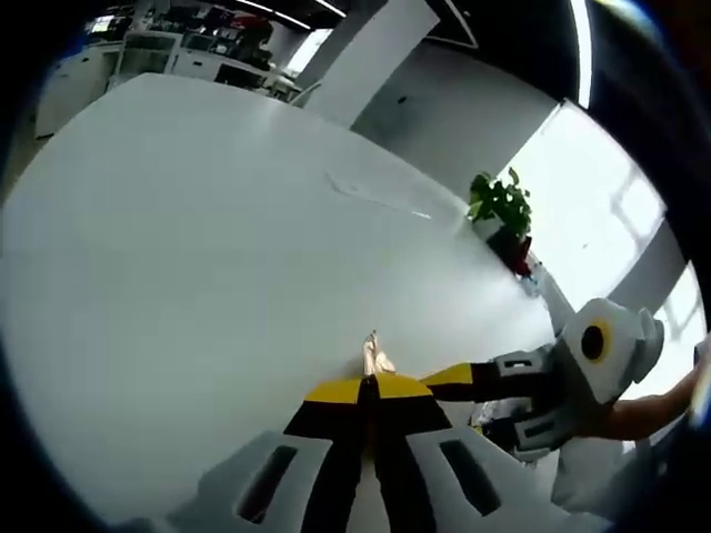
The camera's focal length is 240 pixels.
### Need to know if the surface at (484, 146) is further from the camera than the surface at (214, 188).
yes

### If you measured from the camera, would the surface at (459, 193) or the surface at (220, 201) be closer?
the surface at (220, 201)

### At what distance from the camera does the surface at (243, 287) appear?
approximately 13.8 cm

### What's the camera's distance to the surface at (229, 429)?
approximately 7.7 cm

